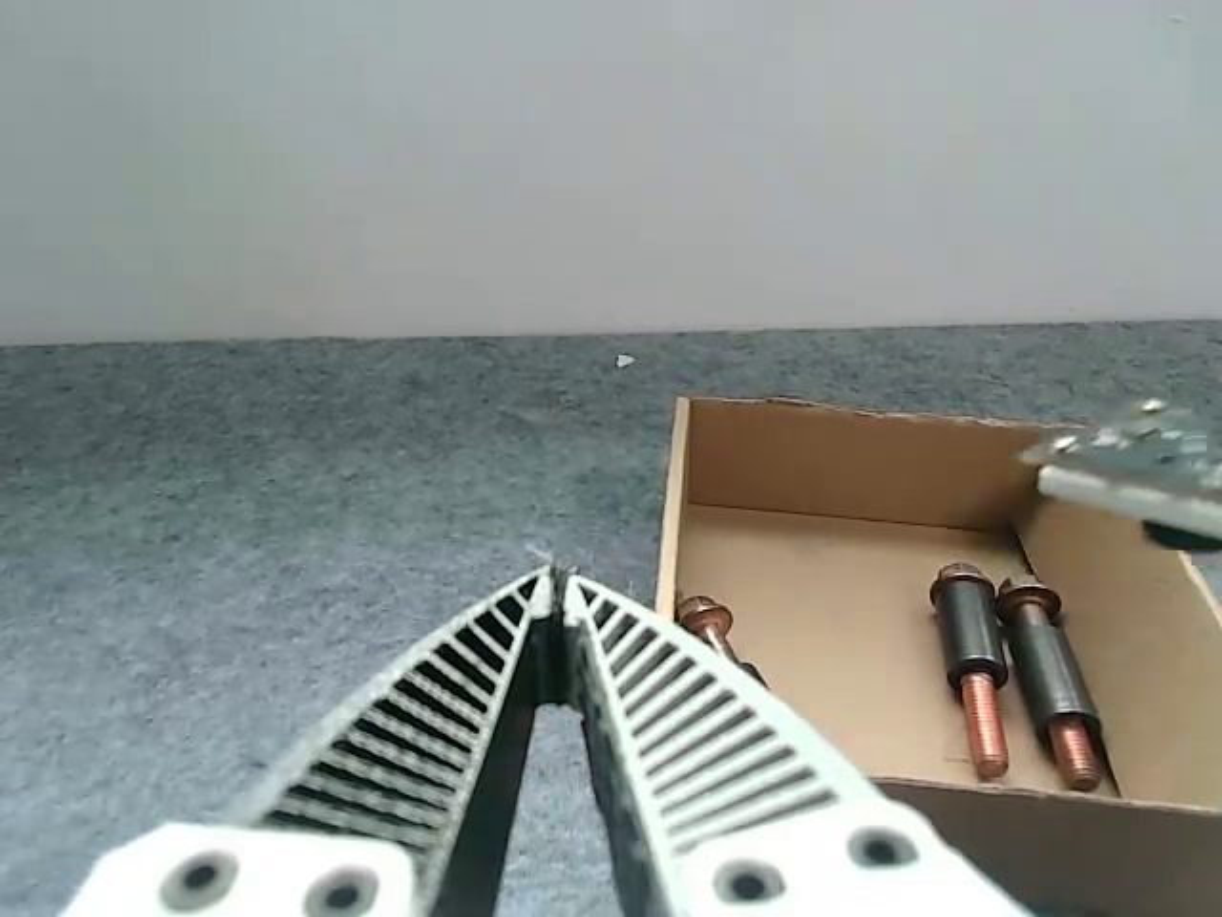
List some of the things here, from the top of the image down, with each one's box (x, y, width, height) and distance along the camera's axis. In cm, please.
cardboard box: [657, 399, 565, 518], 33.9 cm
black metal bolt: [930, 564, 78, 215], 28.8 cm
black metal bolt: [997, 575, 105, 216], 25.2 cm
black metal bolt: [676, 596, 92, 92], 27.7 cm

